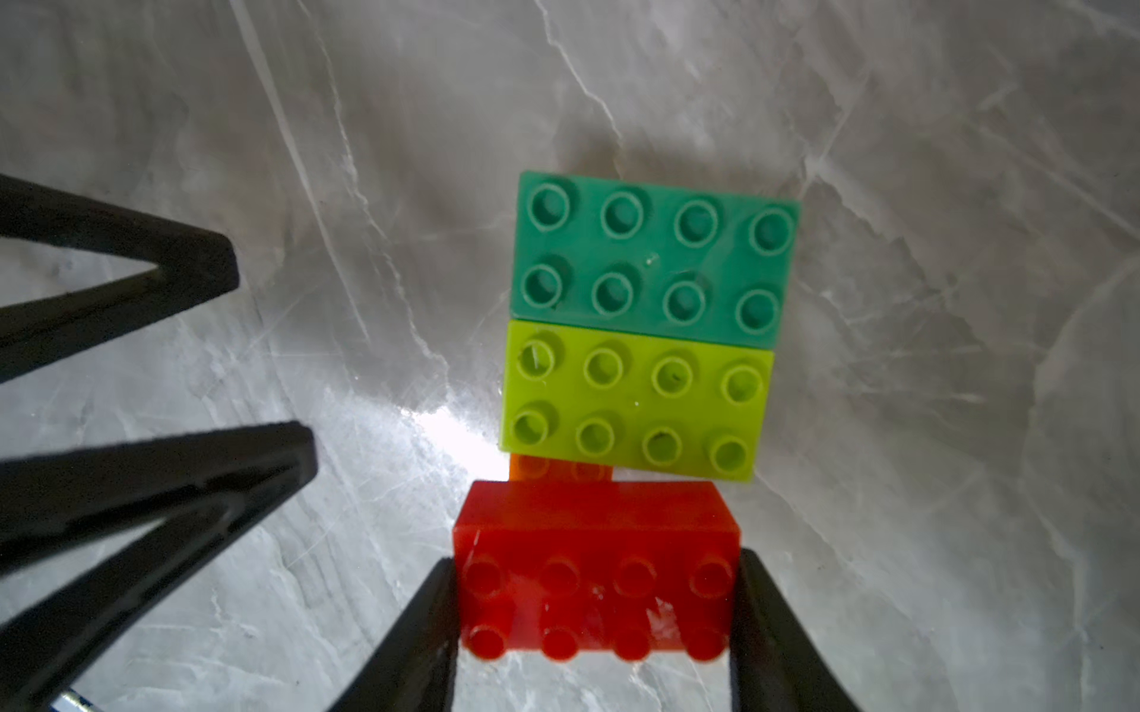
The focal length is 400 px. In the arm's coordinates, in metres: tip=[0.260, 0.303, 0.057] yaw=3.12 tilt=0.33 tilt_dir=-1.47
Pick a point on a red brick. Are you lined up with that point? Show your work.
Red brick: pixel (592, 525)
Spot straight below the gripper: (569, 582)
Gap right in the picture: about 0.005 m
Gap up in the picture: about 0.017 m
Picture right, in the arm's axes = (cos(yaw), sin(yaw)) = (cos(3.12), sin(3.12)) = (-1.000, 0.022)
Picture up, in the arm's axes = (-sin(yaw), cos(yaw)) = (-0.022, -1.000)
Move = gap right * picture right + gap up * picture up = 0.005 * (-1.000, 0.022) + 0.017 * (-0.022, -1.000) = (-0.005, -0.017) m
Goal = tip + move = (0.260, 0.303) + (-0.005, -0.017) = (0.255, 0.286) m
Distance to move = sqrt((-0.005)^2 + (-0.017)^2) = 0.018 m
Lined up (within 0.02 m)? 0.018 < 0.02, so yes
